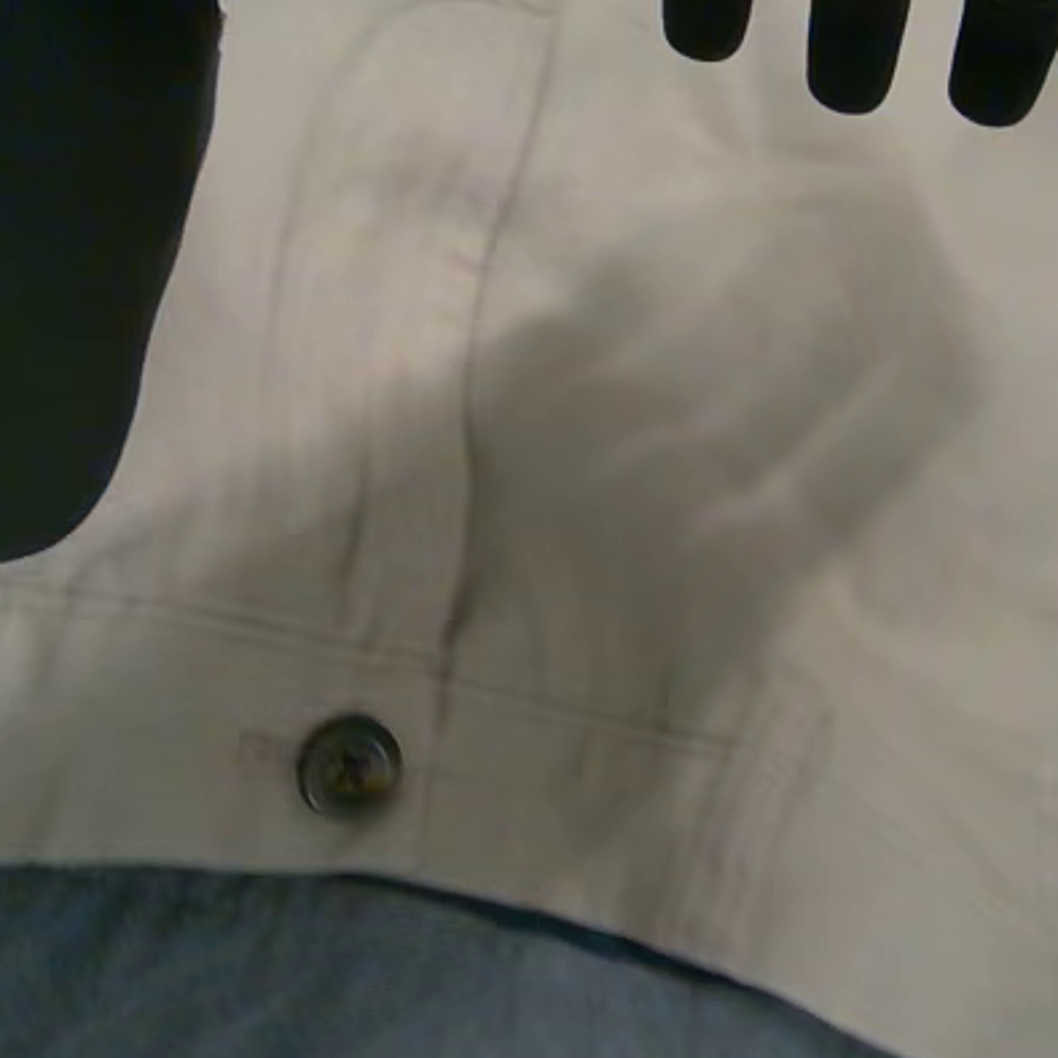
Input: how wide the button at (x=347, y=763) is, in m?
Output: 0.017
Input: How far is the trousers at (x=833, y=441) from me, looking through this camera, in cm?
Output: 24.6
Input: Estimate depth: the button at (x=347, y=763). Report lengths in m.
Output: 0.179
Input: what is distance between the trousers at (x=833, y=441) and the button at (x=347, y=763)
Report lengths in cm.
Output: 12.8
